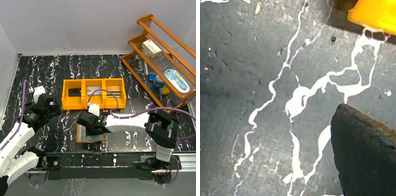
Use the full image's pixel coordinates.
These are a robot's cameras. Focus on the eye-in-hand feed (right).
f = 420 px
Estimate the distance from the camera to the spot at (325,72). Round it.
roughly 11 in

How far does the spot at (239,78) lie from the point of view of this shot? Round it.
roughly 10 in

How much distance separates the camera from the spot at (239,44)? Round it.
roughly 10 in

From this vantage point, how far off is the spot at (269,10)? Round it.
roughly 10 in

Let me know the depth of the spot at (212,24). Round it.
roughly 10 in

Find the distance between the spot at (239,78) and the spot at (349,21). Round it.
roughly 3 in

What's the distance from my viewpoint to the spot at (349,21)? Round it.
roughly 11 in

